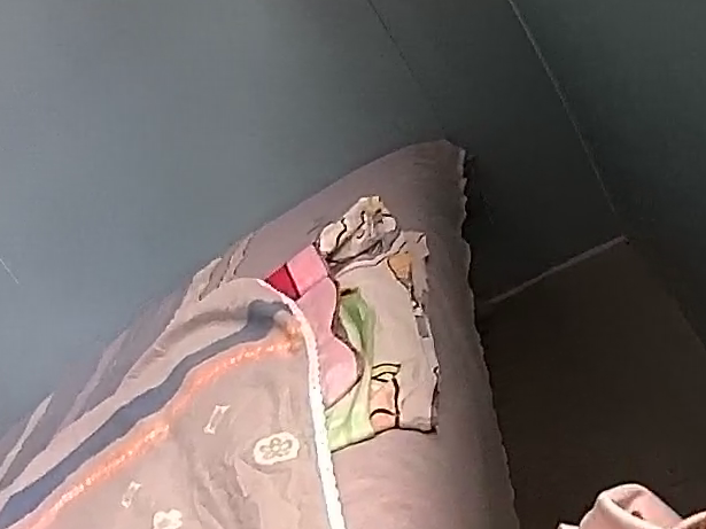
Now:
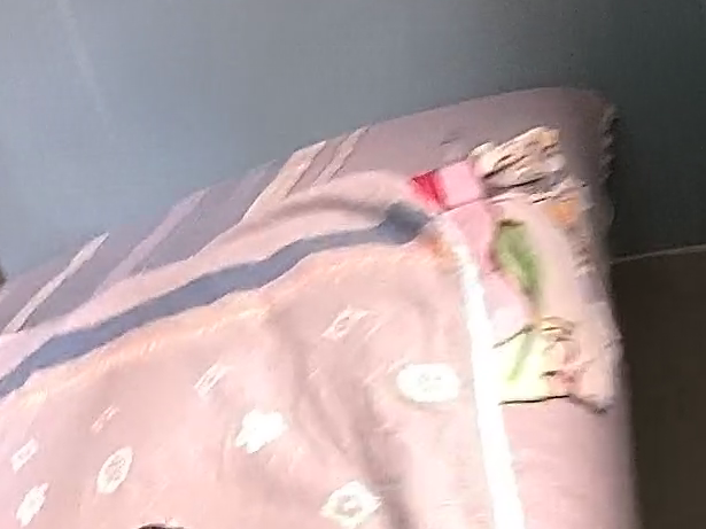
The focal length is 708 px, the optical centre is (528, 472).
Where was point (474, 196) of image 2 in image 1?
[322, 275]
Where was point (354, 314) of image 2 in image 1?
[222, 410]
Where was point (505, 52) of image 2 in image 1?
[360, 125]
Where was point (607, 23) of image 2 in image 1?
[439, 72]
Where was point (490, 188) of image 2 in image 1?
[336, 264]
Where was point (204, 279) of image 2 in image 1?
[120, 412]
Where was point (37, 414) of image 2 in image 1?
out of view
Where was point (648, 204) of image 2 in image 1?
[529, 227]
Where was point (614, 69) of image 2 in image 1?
[458, 112]
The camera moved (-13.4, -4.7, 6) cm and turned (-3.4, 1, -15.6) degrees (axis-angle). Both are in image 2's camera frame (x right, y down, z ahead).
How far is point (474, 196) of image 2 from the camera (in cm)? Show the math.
Match in image 1: (322, 275)
Lens distortion: too large to triangulate
Estimated depth ~ 77.0 cm
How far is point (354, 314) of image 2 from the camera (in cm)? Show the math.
Match in image 1: (222, 410)
Lens distortion: too large to triangulate
Estimated depth ~ 58.8 cm
